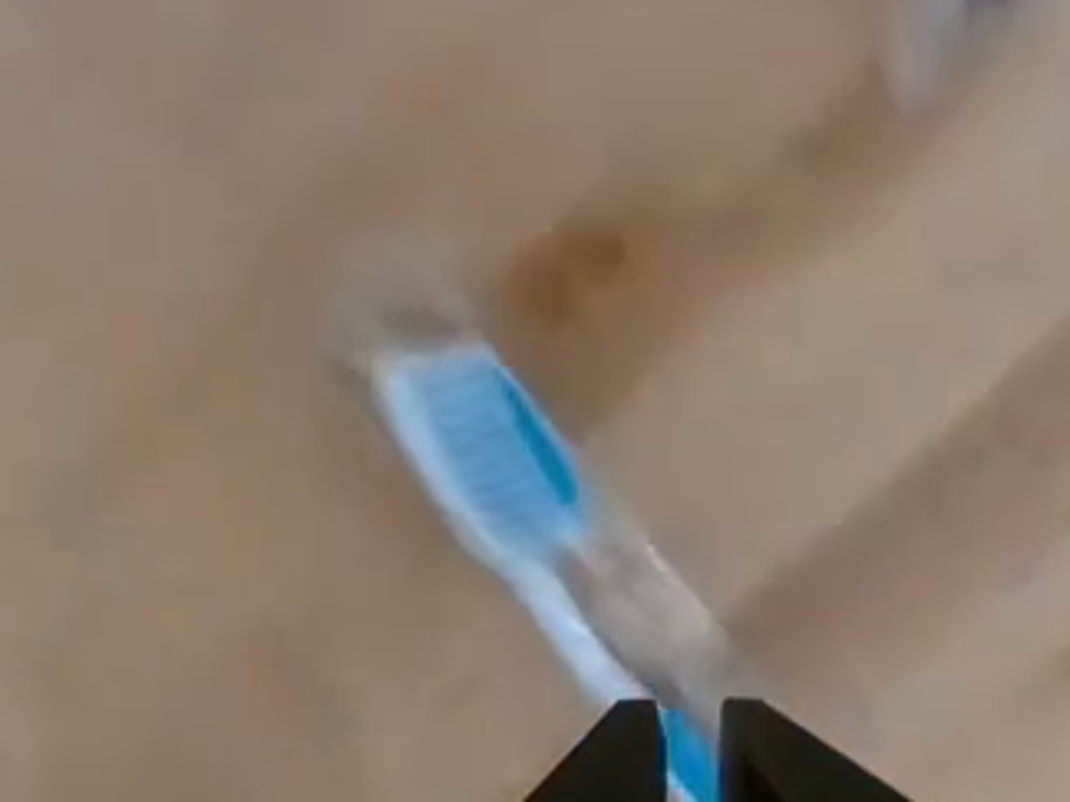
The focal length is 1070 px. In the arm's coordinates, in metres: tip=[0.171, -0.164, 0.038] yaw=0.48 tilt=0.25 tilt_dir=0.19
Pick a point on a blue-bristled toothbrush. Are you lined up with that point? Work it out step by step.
Blue-bristled toothbrush: pixel (632, 635)
Going straight down, the gripper lands at: (581, 554)
Offset right in the image ~ 0.008 m
Offset up in the image ~ -0.013 m
Image right, in the arm's axes = (cos(yaw), sin(yaw)) = (cos(0.48), sin(0.48)) = (0.887, 0.462)
Image up, in the arm's axes = (-sin(yaw), cos(yaw)) = (-0.462, 0.887)
Move = offset right * image right + offset up * image up = 0.008 * (0.887, 0.462) + (-0.013) * (-0.462, 0.887) = (0.013, -0.008) m
New position = tip + move = (0.171, -0.164) + (0.013, -0.008) = (0.184, -0.172) m
Distance to move = sqrt(0.013**2 + (-0.008)**2) = 0.015 m
Lined up (within 0.02 m)? 0.015 < 0.02, so yes
